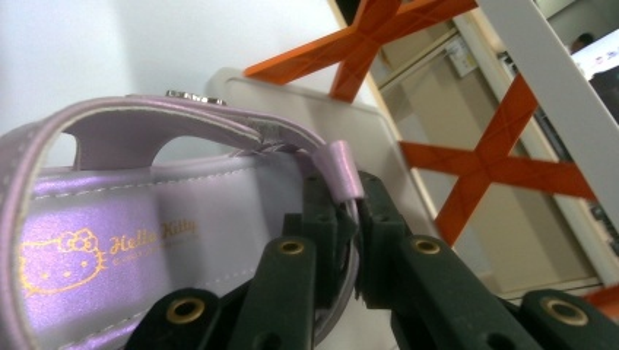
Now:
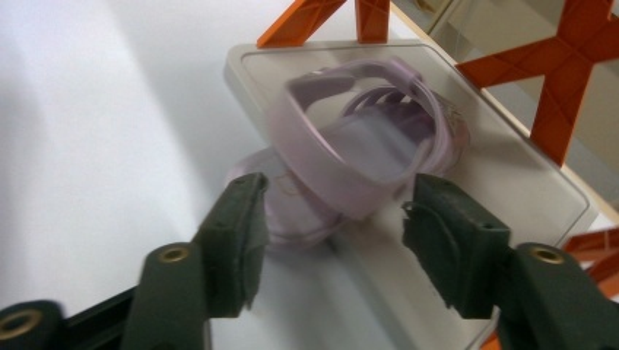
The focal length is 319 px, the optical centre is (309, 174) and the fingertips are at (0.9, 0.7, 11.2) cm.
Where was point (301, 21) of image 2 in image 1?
[289, 67]
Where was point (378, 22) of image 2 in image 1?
[351, 87]
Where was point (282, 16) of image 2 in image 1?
[275, 58]
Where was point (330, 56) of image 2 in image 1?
[302, 102]
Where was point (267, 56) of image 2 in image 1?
[250, 86]
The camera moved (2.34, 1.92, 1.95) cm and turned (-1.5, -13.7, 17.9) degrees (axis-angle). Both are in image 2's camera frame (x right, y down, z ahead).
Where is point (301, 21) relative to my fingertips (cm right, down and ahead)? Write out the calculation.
Same point in image 1: (289, 67)
Lens distortion: small
With the camera's turn undone = (289, 67) rotated by (1.5, 13.7, -17.9) degrees = (331, 57)
Shift in y = 57 - 21 = 36 px
Pixels from centre = 57 - 174 = -117 px
Depth = (focal length · move down - pixels from centre · move ahead) / shift = (319 · 1.92 - (-117) · 1.95) / 36 = (612.48 - (-228.15)) / 36 = 840.63 / 36 = 23.4 cm
Right of the camera = (x - centre x) · depth / focal length = (301 - 309) · 23.4 / 319 = -0.6 cm
Down from the camera = (y - centre y) · depth / focal length = (21 - 174) · 23.4 / 319 = -11.2 cm
From the fingertips = (right, down, depth) - fingertips = (-0.6, -11.2, 23.4) - (0.9, 0.7, 11.2) = (-1.5, -11.9, 12.2) cm
Between the fingers? no
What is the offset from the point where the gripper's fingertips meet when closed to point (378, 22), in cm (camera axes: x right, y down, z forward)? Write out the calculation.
Same point in image 1: (351, 87)
Lens distortion: small
With the camera's turn undone = (351, 87) rotated by (1.5, 13.7, -17.9) degrees = (399, 52)
Shift in y = 52 - 22 = 30 px
Pixels from centre = 52 - 174 = -122 px
Depth = (focal length · move down - pixels from centre · move ahead) / shift = (319 · 1.92 - (-122) · 1.95) / 30 = (612.48 - (-237.9)) / 30 = 850.38 / 30 = 28.3 cm
Right of the camera ≈ 6.3 cm
Down from the camera ≈ -13.6 cm
From the fingertips = (right, down, depth) - fingertips = (6.3, -13.6, 28.3) - (0.9, 0.7, 11.2) = (5.4, -14.3, 17.1) cm
Between the fingers? no
